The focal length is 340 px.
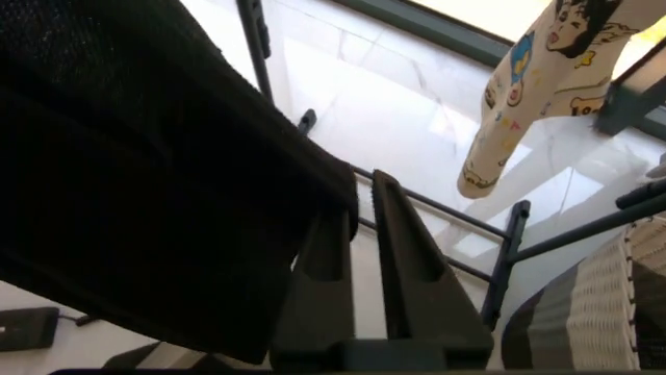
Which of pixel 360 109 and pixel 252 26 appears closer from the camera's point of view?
pixel 252 26

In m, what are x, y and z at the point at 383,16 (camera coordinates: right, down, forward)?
(0.195, -0.655, 1.260)

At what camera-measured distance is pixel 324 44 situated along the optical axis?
123.5 centimetres

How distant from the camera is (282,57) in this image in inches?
47.49

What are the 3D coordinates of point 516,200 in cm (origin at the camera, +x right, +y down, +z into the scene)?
(58.0, 3.5, 104.6)

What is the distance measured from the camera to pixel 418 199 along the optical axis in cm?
103.1

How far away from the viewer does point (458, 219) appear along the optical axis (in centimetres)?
101.7

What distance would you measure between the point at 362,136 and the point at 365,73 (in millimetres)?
258

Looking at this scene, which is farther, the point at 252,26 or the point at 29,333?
the point at 29,333

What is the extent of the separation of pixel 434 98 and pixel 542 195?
1.550 ft

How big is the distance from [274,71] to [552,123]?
996 mm

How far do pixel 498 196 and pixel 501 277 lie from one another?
261 millimetres

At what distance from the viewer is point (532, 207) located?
1.048 meters

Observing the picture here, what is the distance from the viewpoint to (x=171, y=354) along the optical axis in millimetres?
653

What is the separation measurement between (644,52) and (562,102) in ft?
3.347

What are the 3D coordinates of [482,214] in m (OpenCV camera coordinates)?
(0.463, 0.076, 1.030)

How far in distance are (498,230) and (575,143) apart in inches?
17.86

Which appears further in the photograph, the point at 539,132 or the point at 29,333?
the point at 539,132

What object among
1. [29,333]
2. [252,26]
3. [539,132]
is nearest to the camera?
[252,26]

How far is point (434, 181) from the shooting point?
105.0 centimetres

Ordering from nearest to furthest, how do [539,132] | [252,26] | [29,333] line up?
[252,26] < [29,333] < [539,132]

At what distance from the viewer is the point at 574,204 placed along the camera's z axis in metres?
1.059

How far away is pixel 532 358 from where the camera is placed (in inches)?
28.93
